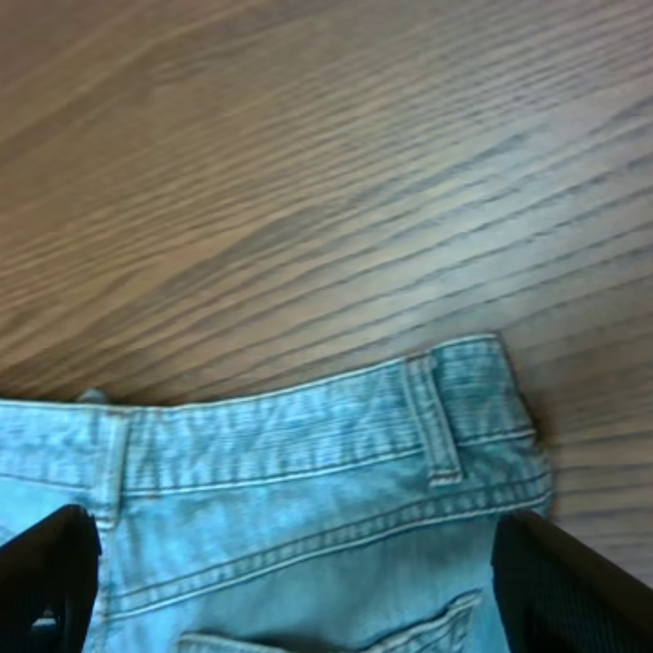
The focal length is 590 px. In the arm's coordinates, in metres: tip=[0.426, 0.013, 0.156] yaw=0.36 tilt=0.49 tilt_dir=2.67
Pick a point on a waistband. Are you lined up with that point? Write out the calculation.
Waistband: pixel (430, 401)
Where the gripper would land: (425, 386)
Gap right in the image: about 0.002 m
Gap up in the image: about -0.006 m
Image right, in the arm's axes = (cos(yaw), sin(yaw)) = (cos(0.36), sin(0.36)) = (0.936, 0.352)
Image up, in the arm's axes = (-sin(yaw), cos(yaw)) = (-0.352, 0.936)
Move = gap right * image right + gap up * image up = 0.002 * (0.936, 0.352) + (-0.006) * (-0.352, 0.936) = (0.004, -0.005) m
New position = tip + move = (0.426, 0.013) + (0.004, -0.005) = (0.430, 0.008) m
Length of the move = sqrt(0.004^2 + (-0.005)^2) = 0.006 m
Lined up (within 0.02 m)? 0.006 < 0.02, so yes
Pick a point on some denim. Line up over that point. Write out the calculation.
Denim: pixel (296, 506)
Where the gripper would land: (425, 386)
Gap right in the image: about -0.053 m
Gap up in the image: about -0.056 m
Image right, in the arm's axes = (cos(yaw), sin(yaw)) = (cos(0.36), sin(0.36)) = (0.936, 0.352)
Image up, in the arm's axes = (-sin(yaw), cos(yaw)) = (-0.352, 0.936)
Move = gap right * image right + gap up * image up = -0.053 * (0.936, 0.352) + (-0.056) * (-0.352, 0.936) = (-0.030, -0.071) m
New position = tip + move = (0.426, 0.013) + (-0.030, -0.071) = (0.396, -0.058) m
Length of the move = sqrt((-0.030)^2 + (-0.071)^2) = 0.077 m
Lined up before the move (within 0.02 m)? 0.077 >= 0.02, so no
